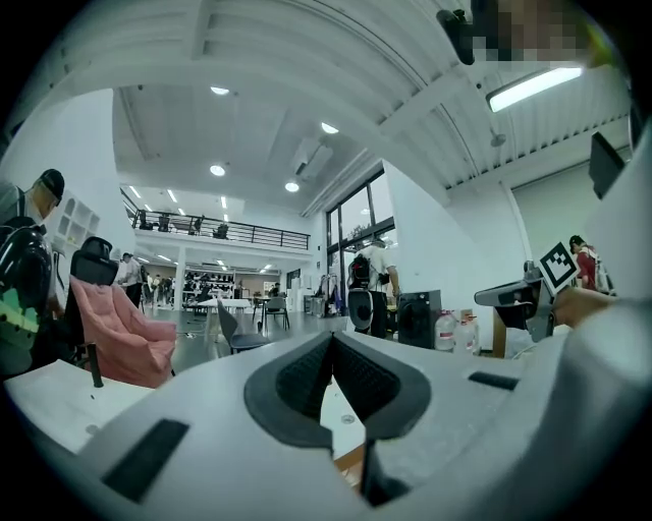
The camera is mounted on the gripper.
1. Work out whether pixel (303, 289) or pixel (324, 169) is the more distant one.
pixel (303, 289)
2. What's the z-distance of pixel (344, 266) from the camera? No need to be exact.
~541 cm
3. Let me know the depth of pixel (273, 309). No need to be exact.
~321 cm
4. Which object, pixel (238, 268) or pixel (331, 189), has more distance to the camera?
pixel (238, 268)
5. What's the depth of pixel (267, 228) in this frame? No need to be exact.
~615 cm
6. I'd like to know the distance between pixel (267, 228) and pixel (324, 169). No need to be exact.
~332 cm
